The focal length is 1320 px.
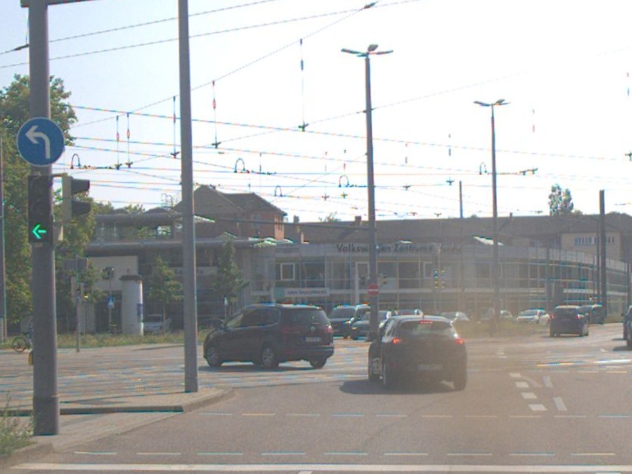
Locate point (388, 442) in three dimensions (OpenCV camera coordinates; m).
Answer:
(0.86, 2.33, 15.67)

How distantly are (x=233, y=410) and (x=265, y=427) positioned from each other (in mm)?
3154

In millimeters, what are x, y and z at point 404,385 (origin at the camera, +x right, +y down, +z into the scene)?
(1846, 2957, 27402)

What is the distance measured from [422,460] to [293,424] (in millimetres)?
4815

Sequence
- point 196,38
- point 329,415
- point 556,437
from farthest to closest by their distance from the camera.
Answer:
point 196,38
point 329,415
point 556,437

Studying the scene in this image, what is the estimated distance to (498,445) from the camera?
1562 centimetres

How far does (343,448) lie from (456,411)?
6608mm

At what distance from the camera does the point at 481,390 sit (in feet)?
86.2

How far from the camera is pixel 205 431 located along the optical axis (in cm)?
1719

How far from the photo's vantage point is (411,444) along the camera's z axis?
51.3 feet

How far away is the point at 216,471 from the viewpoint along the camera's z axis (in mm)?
12953

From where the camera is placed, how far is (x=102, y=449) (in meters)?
15.0

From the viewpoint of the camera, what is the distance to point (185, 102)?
24.3 m

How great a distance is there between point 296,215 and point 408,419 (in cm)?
4776

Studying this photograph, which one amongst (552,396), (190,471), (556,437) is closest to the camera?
(190,471)

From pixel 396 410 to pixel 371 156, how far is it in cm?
4496

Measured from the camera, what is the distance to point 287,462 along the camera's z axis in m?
13.6

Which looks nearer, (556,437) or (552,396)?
(556,437)

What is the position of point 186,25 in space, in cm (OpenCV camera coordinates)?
(-235, -365, 2433)

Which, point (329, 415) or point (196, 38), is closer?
point (329, 415)

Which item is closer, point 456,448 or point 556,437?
point 456,448

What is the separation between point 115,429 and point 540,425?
19.7 ft

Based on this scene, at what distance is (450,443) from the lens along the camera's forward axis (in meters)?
15.6
